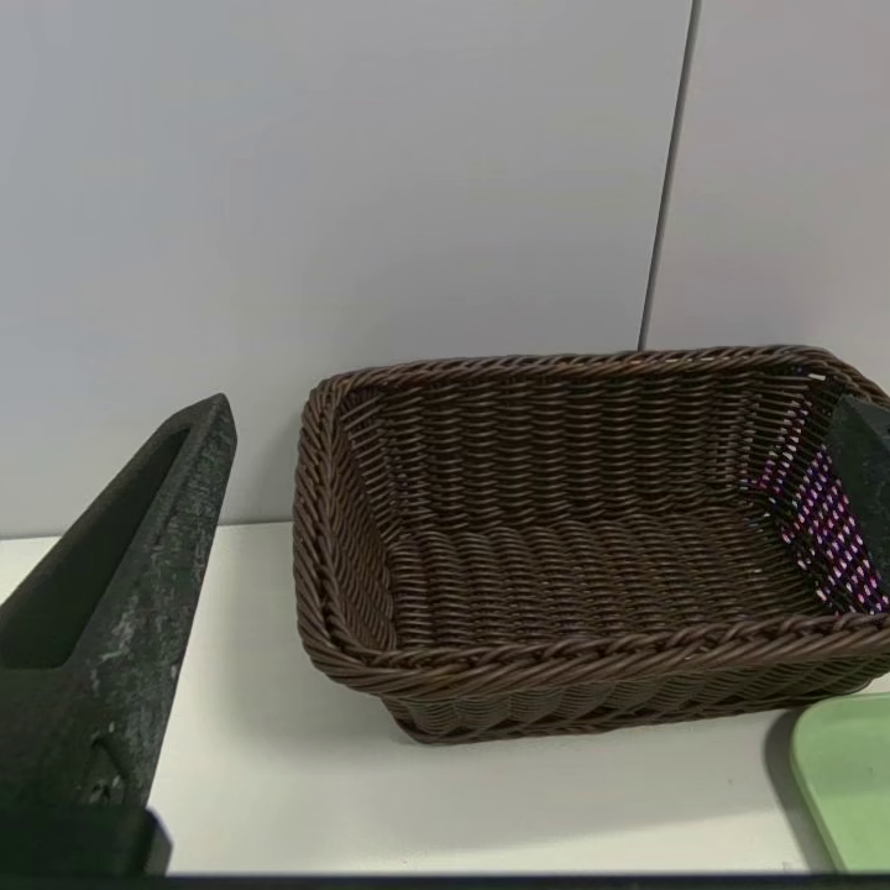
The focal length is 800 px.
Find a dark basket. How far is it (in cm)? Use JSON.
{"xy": [591, 558], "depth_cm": 45.1}
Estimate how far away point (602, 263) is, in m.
0.413
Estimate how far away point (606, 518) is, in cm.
47.6
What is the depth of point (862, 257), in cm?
42.6
